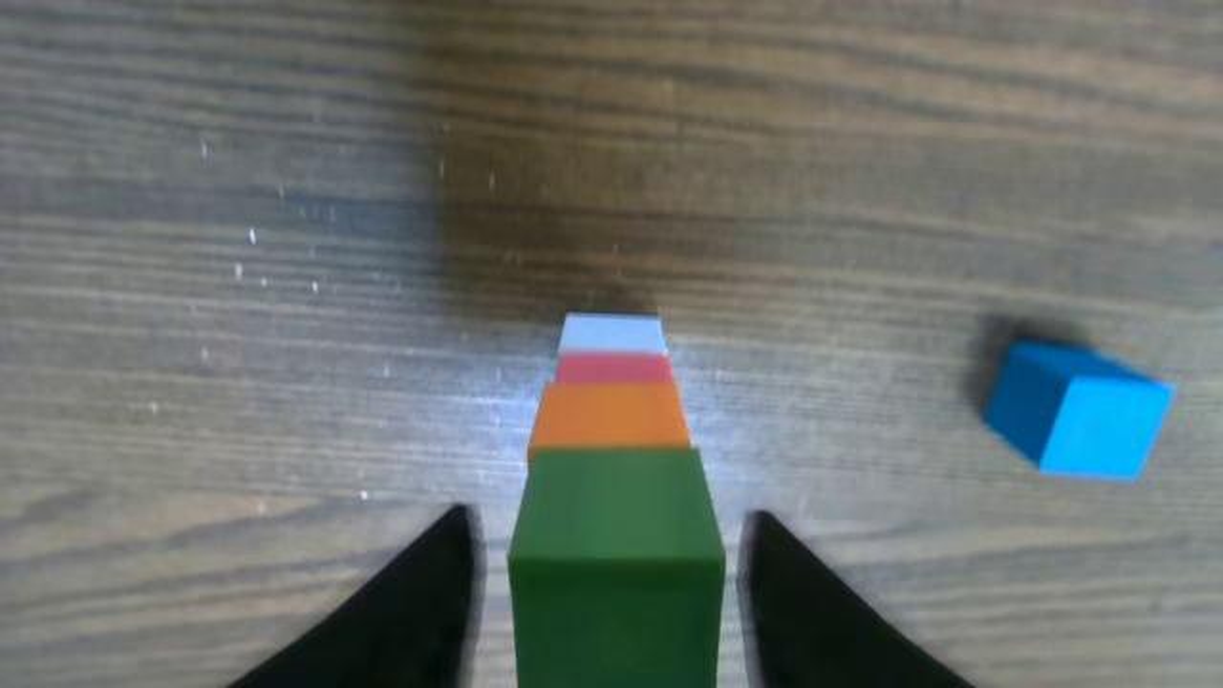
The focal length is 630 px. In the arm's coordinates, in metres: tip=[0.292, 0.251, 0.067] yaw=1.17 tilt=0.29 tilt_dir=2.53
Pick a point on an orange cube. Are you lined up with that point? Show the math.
Orange cube: at (610, 413)
Where the gripper would land: (614, 535)
Gap right in the image ≈ 0.000 m
Gap up in the image ≈ 0.013 m
Image right, in the arm's axes = (cos(yaw), sin(yaw)) = (cos(1.17), sin(1.17)) = (0.390, 0.921)
Image up, in the arm's axes = (-sin(yaw), cos(yaw)) = (-0.921, 0.390)
Move = gap right × image right + gap up × image up = 0.000 × (0.390, 0.921) + 0.013 × (-0.921, 0.390) = (-0.012, 0.005) m
New position = tip + move = (0.292, 0.251) + (-0.012, 0.005) = (0.280, 0.256) m
Distance to move = √((-0.012)² + 0.005²) = 0.013 m
Lined up (within 0.02 m)? 0.013 < 0.02, so yes
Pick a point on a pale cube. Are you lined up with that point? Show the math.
Pale cube: at (612, 335)
Where the gripper would land: (614, 535)
Gap right in the image ≈ 0.000 m
Gap up in the image ≈ 0.014 m
Image right, in the arm's axes = (cos(yaw), sin(yaw)) = (cos(1.17), sin(1.17)) = (0.390, 0.921)
Image up, in the arm's axes = (-sin(yaw), cos(yaw)) = (-0.921, 0.390)
Move = gap right × image right + gap up × image up = 0.000 × (0.390, 0.921) + 0.014 × (-0.921, 0.390) = (-0.013, 0.005) m
New position = tip + move = (0.292, 0.251) + (-0.013, 0.005) = (0.279, 0.256) m
Distance to move = √((-0.013)² + 0.005²) = 0.014 m
Lined up (within 0.02 m)? 0.014 < 0.02, so yes
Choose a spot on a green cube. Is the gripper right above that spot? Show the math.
Green cube: at (616, 555)
Where the gripper would land: (614, 535)
Gap right in the image ≈ 0.001 m
Gap up in the image ≈ 0.011 m (measured in the arm's xy plane; from this camera angle, the point appears below the landing spot)
Image right, in the arm's axes = (cos(yaw), sin(yaw)) = (cos(1.17), sin(1.17)) = (0.390, 0.921)
Image up, in the arm's axes = (-sin(yaw), cos(yaw)) = (-0.921, 0.390)
Move = gap right × image right + gap up × image up = 0.001 × (0.390, 0.921) + 0.011 × (-0.921, 0.390) = (-0.010, 0.005) m
New position = tip + move = (0.292, 0.251) + (-0.010, 0.005) = (0.282, 0.256) m
Distance to move = √((-0.010)² + 0.005²) = 0.011 m
Lined up (within 0.02 m)? 0.011 < 0.02, so yes
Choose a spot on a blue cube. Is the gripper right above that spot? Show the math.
Blue cube: at (1076, 413)
Where the gripper would land: (614, 535)
Gap right in the image ≈ 0.114 m
Gap up in the image ≈ -0.007 m (measured in the arm's xy plane; from this camera angle, the point appears above the landing spot)
Image right, in the arm's axes = (cos(yaw), sin(yaw)) = (cos(1.17), sin(1.17)) = (0.390, 0.921)
Image up, in the arm's axes = (-sin(yaw), cos(yaw)) = (-0.921, 0.390)
Move = gap right × image right + gap up × image up = 0.114 × (0.390, 0.921) + (-0.007) × (-0.921, 0.390) = (0.051, 0.102) m
New position = tip + move = (0.292, 0.251) + (0.051, 0.102) = (0.343, 0.353) m
Distance to move = √(0.051² + 0.102²) = 0.114 m
Lined up (within 0.02 m)? 0.114 ≥ 0.02, so no
